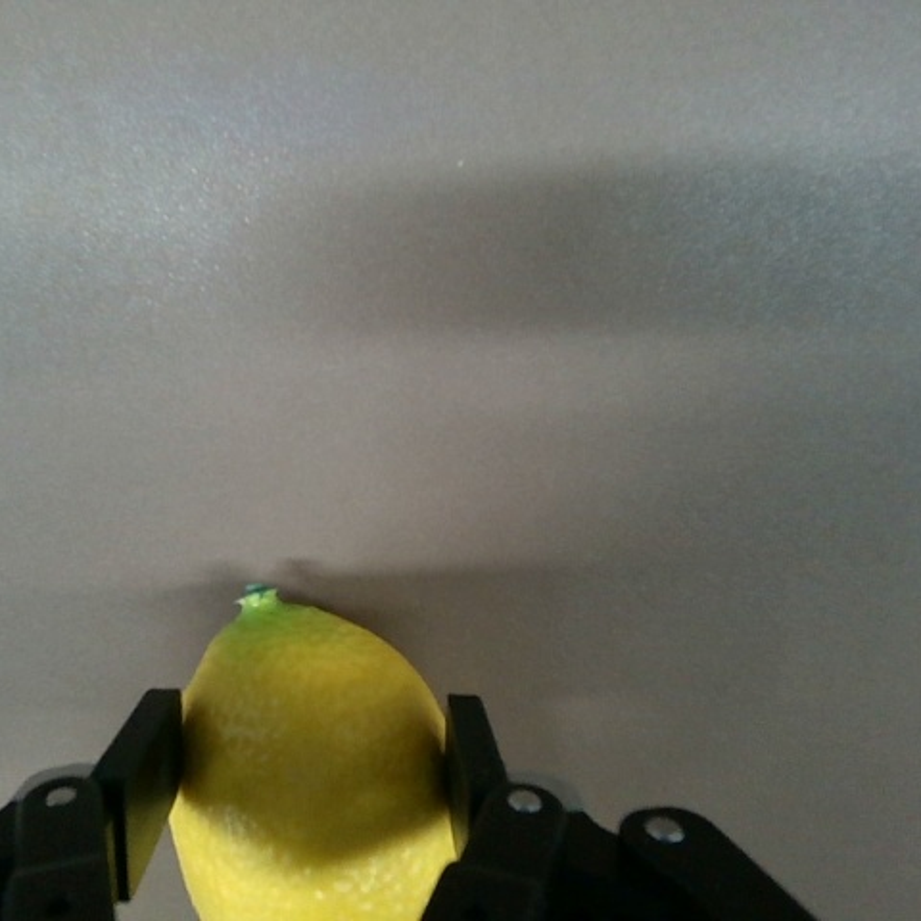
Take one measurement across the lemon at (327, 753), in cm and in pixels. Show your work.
True span ≈ 5.0 cm
Edge pixels: (185, 753), (440, 753)
Span in pixels = 440 - 185 = 255 px
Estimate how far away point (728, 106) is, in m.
0.15
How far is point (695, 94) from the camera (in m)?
0.15
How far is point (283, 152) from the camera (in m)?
0.15
